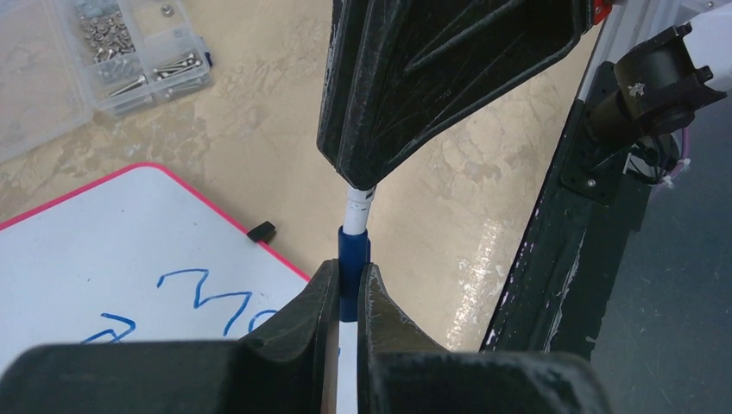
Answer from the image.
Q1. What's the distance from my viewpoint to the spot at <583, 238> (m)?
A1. 0.437m

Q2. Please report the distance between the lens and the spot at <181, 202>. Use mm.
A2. 380mm

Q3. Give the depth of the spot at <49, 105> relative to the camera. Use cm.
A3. 43.5cm

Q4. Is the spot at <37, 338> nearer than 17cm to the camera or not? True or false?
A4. false

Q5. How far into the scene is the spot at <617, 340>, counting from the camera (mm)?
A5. 410mm

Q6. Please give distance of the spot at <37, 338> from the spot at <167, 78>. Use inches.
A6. 11.3in

